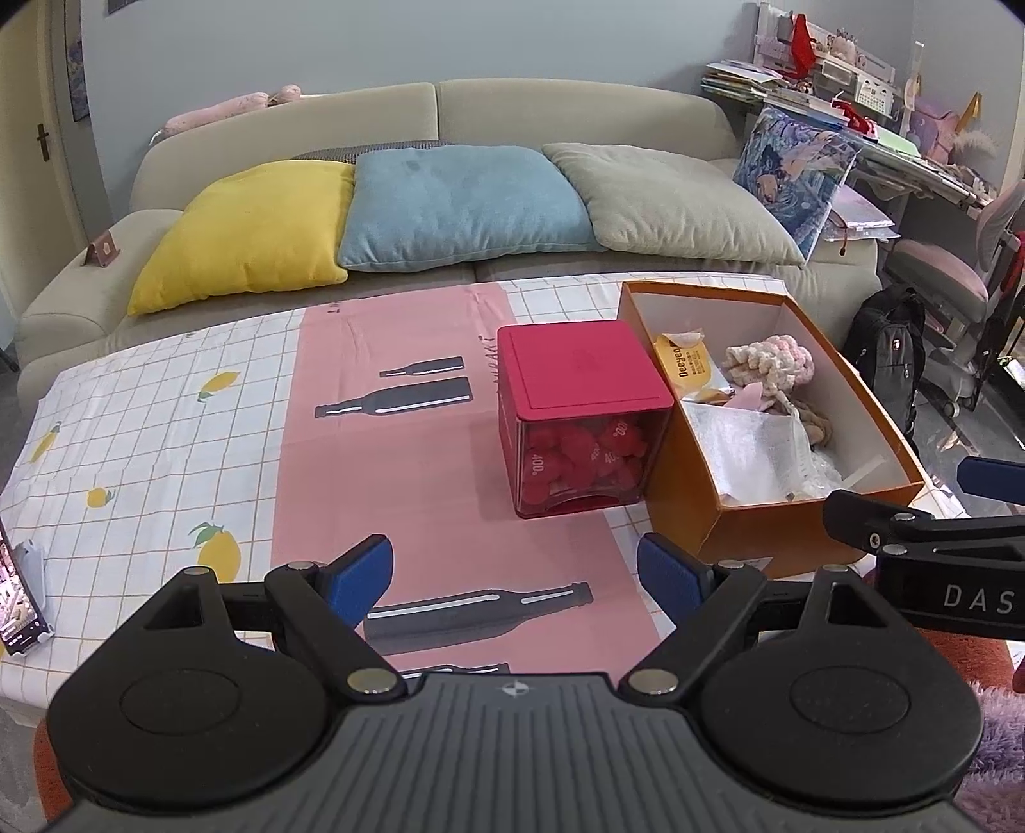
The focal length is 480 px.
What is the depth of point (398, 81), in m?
1.153
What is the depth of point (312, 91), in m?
1.102
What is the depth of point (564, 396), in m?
0.337
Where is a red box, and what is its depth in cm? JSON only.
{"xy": [585, 406], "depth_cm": 33.1}
